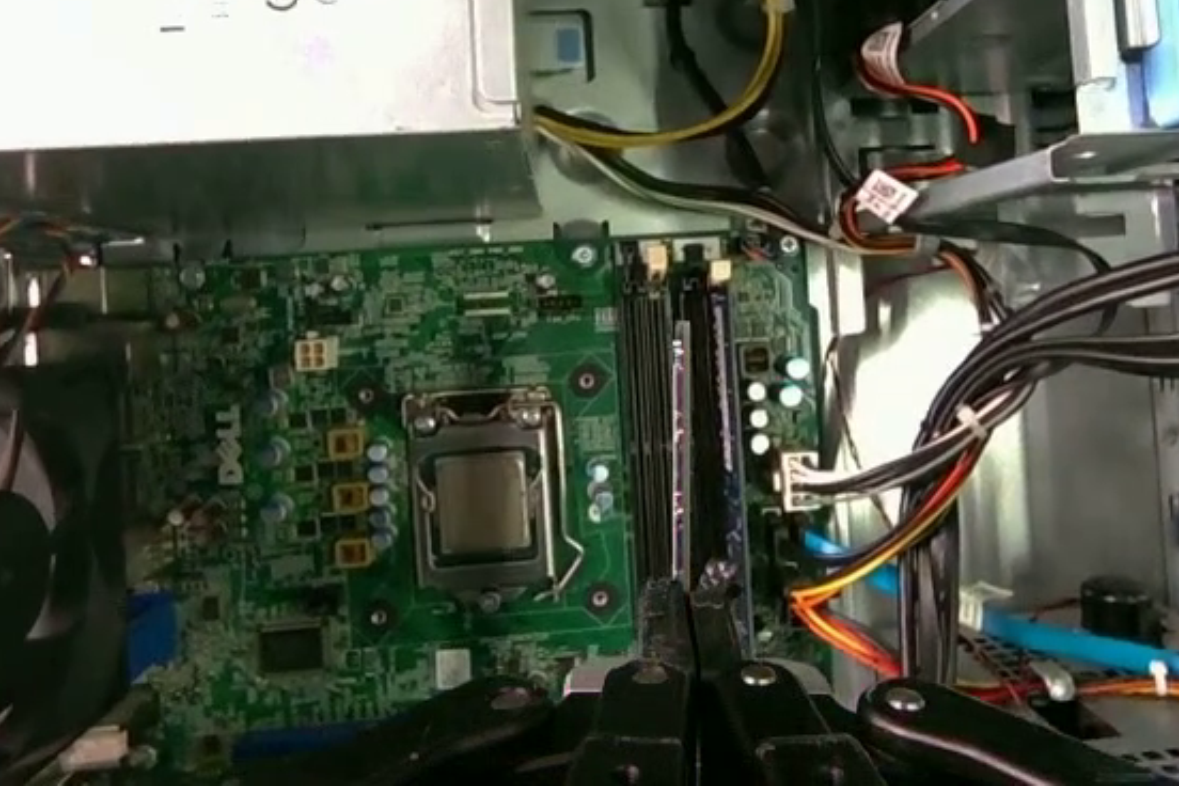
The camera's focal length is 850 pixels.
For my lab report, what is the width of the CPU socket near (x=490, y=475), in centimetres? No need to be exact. 5 centimetres
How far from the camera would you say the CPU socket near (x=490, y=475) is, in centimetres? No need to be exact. 28 centimetres
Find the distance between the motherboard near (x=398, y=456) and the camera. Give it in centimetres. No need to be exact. 29 centimetres
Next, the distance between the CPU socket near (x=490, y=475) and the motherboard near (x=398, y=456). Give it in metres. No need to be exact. 0.03 metres
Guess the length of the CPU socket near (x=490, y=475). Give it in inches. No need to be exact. 3 inches
